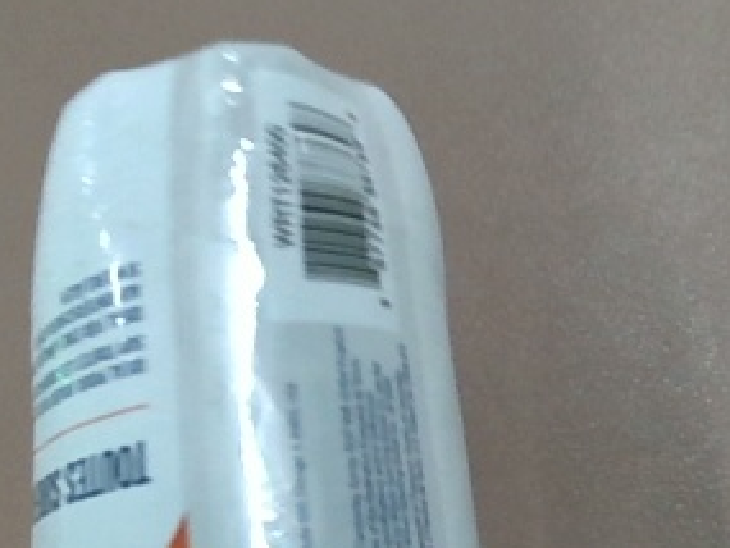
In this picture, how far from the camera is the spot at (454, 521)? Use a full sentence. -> Seen from the camera, the spot at (454, 521) lies at a depth of 14.0 cm.
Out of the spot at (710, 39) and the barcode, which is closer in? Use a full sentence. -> The spot at (710, 39) and the barcode differ in depth, and the closer of them is the barcode.
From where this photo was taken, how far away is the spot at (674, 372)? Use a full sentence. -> Measured from the camera, the spot at (674, 372) is 19.3 cm away.
